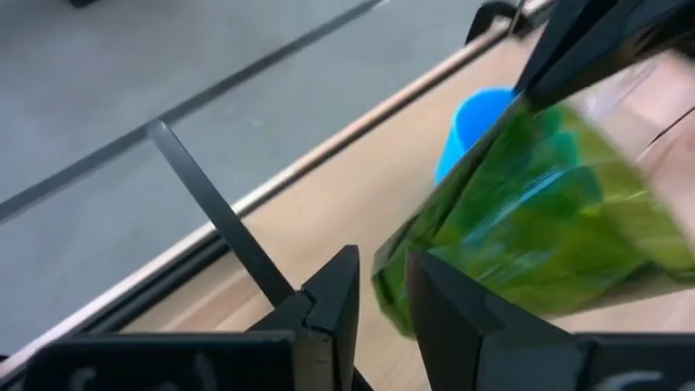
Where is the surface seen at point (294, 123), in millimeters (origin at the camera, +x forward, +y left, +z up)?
(1556, 246, 337)

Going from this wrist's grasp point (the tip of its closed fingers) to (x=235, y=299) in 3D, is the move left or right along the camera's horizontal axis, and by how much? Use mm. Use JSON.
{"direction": "left", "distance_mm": 119}

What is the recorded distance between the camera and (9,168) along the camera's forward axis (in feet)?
4.689

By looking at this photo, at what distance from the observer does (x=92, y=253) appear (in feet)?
4.102

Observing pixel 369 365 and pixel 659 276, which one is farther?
pixel 369 365

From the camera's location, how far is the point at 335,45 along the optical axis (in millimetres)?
1830

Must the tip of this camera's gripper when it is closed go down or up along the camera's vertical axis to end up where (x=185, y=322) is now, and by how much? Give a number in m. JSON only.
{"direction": "down", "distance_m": 0.094}

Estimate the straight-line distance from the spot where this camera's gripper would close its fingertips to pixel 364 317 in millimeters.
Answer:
187

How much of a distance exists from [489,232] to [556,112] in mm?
61

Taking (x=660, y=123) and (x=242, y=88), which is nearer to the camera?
(x=660, y=123)

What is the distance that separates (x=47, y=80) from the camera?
168.5cm

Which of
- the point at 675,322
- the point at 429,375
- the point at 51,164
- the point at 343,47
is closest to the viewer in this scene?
the point at 429,375

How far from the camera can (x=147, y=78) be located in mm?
1700

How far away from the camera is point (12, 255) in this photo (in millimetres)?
1248

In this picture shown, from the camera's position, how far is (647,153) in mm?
411

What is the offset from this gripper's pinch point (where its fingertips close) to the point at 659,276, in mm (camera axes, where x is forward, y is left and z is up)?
(4, -90, -6)

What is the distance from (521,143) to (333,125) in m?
1.447

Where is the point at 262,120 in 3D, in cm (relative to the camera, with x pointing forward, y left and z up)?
(156.7, 39.3, 35.5)

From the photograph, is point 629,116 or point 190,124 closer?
point 629,116

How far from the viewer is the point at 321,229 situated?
32.1cm

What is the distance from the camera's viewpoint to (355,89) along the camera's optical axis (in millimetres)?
1668

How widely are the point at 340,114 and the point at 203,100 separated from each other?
640 millimetres

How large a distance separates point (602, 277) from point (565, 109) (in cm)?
7.5

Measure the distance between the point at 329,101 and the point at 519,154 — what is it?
5.103ft

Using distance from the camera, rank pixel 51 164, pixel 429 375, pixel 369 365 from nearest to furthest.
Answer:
pixel 429 375, pixel 369 365, pixel 51 164

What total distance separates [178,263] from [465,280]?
1.057ft

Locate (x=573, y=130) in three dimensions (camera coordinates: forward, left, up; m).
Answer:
(0.144, -0.092, 0.028)
